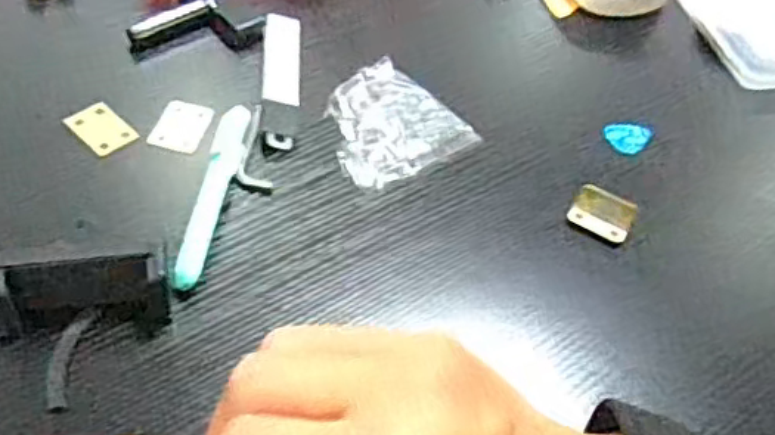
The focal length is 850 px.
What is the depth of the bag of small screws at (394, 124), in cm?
50.5
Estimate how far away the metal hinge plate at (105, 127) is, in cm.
48.8
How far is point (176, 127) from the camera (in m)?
0.494
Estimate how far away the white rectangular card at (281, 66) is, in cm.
53.0
